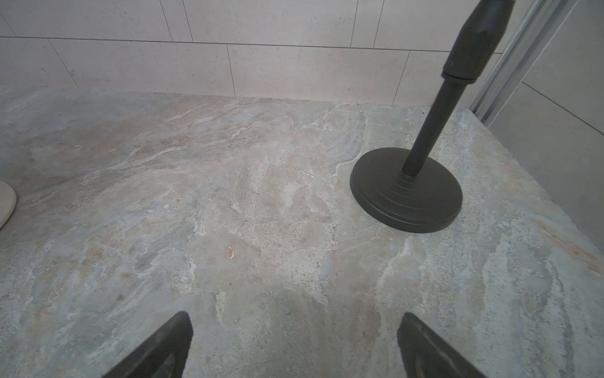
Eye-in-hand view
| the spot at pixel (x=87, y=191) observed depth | 0.248 metres |
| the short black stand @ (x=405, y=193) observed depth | 0.222 metres |
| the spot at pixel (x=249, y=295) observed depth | 0.172 metres |
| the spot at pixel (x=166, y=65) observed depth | 0.387 metres |
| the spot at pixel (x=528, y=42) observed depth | 0.309 metres |
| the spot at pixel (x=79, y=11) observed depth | 0.340 metres |
